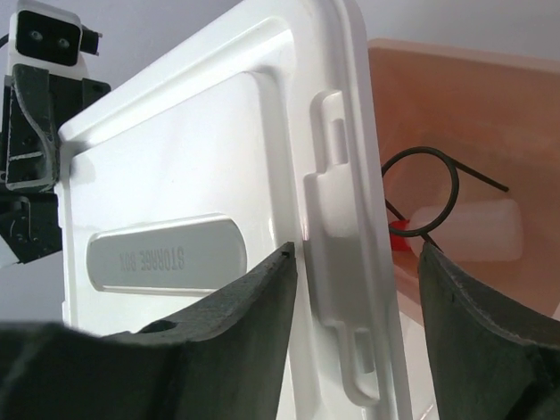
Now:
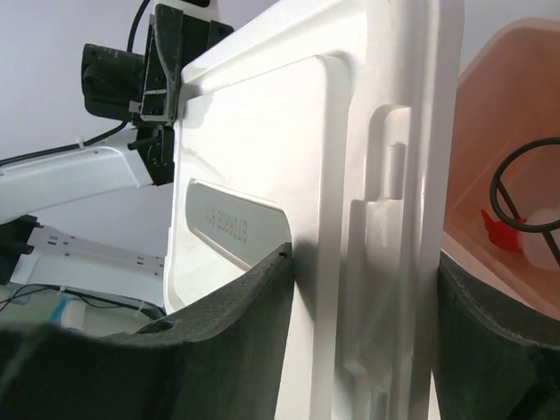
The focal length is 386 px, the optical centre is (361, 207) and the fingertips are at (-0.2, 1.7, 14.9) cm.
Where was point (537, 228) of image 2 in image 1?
[418, 232]
